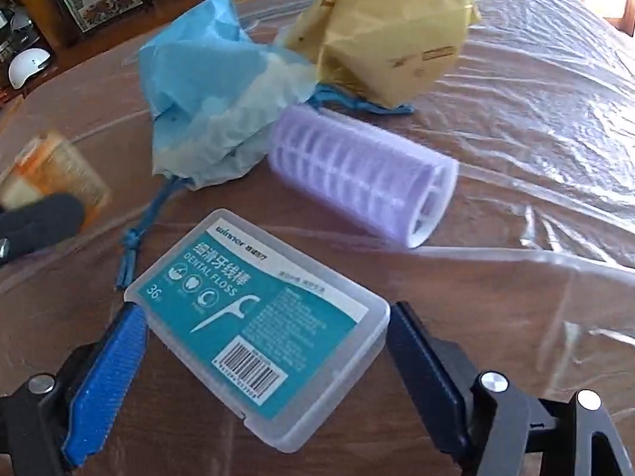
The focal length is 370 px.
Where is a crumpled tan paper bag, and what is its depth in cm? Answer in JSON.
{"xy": [389, 35], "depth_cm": 13.6}
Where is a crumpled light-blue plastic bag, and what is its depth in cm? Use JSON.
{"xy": [209, 95], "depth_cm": 16.6}
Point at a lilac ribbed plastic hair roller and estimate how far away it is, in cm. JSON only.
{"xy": [359, 172], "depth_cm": 12.6}
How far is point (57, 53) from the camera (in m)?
1.679
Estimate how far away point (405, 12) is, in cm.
13.4
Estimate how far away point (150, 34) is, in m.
0.394
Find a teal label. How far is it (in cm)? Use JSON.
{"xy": [263, 328], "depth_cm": 10.8}
